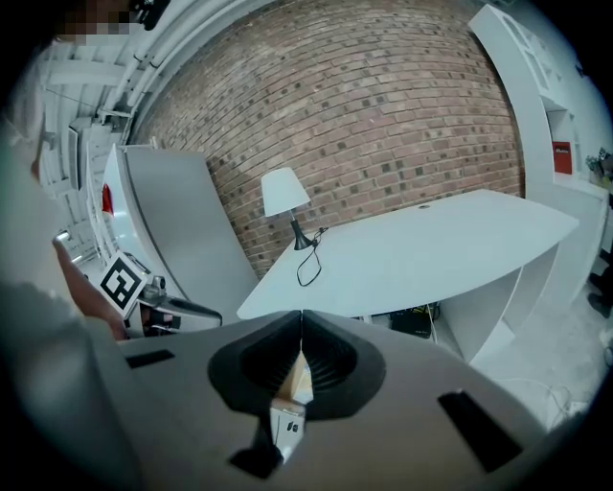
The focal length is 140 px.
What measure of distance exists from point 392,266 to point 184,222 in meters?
0.876

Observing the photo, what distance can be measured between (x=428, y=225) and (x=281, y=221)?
761mm

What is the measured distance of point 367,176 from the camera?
68.4cm

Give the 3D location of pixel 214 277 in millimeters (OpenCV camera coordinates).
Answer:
(-484, 188, 692)

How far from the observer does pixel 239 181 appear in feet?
2.787

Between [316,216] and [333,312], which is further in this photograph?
[316,216]

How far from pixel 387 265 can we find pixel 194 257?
806 mm

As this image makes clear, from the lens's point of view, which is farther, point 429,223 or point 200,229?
point 200,229

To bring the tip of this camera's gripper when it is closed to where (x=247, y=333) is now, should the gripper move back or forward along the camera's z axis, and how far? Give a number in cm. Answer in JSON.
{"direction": "back", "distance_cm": 4.5}

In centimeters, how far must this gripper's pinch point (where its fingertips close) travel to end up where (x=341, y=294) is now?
24.1

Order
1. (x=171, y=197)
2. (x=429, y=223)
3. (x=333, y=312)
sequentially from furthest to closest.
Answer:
(x=171, y=197) > (x=429, y=223) > (x=333, y=312)

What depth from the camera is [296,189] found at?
1.886 ft

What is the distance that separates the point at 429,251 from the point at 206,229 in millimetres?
976

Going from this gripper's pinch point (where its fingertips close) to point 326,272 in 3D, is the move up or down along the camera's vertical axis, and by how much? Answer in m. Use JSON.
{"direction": "down", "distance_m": 0.038}

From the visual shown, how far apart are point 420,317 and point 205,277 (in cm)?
131.2

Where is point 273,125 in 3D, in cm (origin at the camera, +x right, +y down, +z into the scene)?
(-17.3, -66.0, 67.3)

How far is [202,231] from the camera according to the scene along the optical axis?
693 mm

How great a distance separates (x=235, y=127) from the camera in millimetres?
711

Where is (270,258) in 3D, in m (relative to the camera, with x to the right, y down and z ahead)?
(-0.243, 0.114, 1.026)

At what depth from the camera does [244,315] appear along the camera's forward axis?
0.365 meters

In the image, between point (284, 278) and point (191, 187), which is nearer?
point (284, 278)

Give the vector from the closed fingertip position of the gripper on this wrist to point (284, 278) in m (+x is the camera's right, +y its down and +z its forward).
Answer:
(-0.059, 0.071, 0.380)

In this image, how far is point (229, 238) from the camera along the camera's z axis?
87.8 cm

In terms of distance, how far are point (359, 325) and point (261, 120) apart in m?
1.000

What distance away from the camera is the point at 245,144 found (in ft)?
2.449

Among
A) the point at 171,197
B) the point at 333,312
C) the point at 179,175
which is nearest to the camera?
the point at 333,312

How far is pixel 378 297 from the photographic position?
266 millimetres
